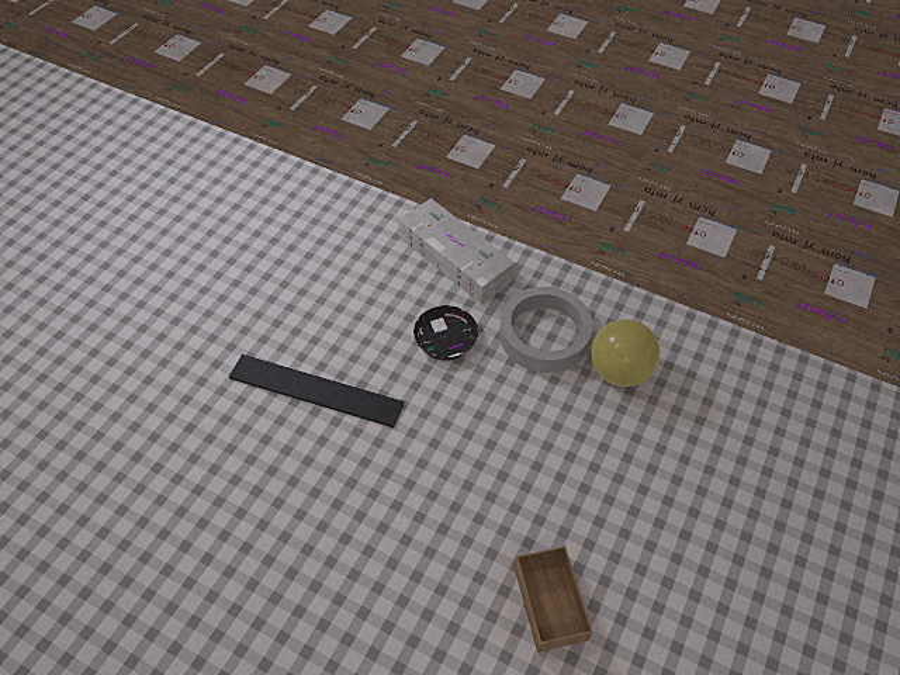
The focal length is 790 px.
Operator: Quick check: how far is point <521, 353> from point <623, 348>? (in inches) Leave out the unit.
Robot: 4.2
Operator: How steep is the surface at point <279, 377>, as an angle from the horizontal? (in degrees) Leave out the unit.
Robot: 0
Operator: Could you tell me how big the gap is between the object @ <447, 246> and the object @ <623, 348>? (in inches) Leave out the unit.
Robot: 5.1
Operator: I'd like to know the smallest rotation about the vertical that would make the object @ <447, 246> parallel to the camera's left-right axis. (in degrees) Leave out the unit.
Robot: 47
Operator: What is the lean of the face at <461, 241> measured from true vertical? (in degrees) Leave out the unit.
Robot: 90
